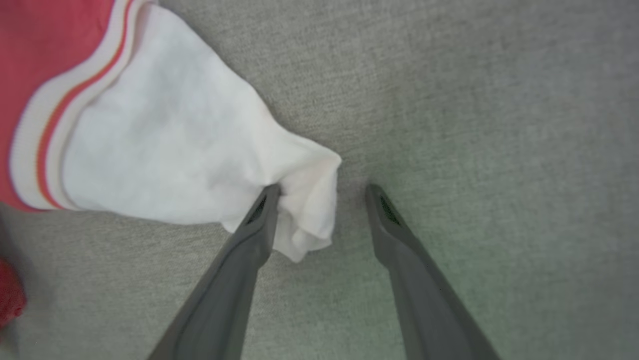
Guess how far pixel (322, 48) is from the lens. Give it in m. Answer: 0.084
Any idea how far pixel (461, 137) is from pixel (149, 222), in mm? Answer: 129
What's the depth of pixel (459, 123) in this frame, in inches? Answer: 3.2
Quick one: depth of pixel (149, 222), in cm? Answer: 10.5
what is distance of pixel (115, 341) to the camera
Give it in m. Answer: 0.125
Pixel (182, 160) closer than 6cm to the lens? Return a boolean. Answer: false
